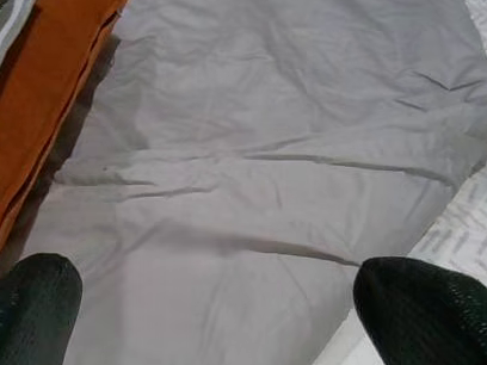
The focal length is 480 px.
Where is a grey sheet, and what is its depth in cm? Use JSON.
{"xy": [262, 172], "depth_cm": 38.5}
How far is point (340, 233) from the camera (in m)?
0.349
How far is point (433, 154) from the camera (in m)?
0.406
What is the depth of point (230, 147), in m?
0.432
